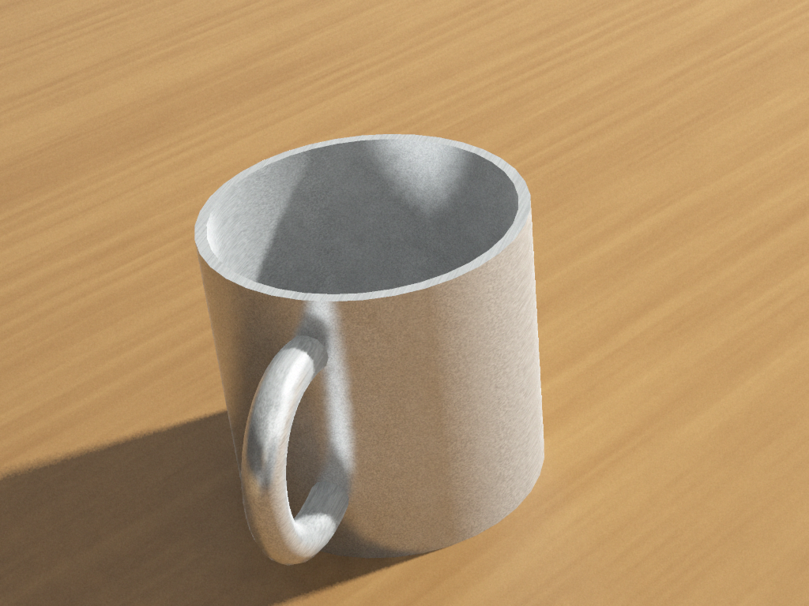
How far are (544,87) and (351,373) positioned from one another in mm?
283

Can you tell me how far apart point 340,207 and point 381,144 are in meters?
0.022

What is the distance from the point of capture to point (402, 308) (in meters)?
0.351

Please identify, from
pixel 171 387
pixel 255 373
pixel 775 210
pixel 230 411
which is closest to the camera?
pixel 255 373

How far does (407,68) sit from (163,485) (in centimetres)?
27.3

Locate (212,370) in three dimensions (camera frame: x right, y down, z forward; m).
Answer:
(-0.058, 0.020, 0.467)

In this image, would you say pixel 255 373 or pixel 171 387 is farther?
pixel 171 387

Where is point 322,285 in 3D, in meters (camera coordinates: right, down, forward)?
(-0.023, -0.005, 0.436)

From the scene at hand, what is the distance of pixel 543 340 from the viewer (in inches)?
18.29

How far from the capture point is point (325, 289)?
437 mm

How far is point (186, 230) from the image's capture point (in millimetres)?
542

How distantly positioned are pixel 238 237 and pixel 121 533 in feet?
0.276

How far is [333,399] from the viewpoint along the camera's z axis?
364mm

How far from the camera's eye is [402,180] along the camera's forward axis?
1.382 feet

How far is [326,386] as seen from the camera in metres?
0.363

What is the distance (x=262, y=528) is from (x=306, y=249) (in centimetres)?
10.8

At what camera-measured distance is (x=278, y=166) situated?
16.20 inches

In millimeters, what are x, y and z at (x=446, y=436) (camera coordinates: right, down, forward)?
(10, 32, 373)

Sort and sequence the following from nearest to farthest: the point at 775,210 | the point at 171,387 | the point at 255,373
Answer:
the point at 255,373 → the point at 171,387 → the point at 775,210

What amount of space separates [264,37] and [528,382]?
0.338 m

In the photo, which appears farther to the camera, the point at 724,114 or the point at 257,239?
the point at 724,114

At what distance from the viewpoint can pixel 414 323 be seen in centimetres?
35.4
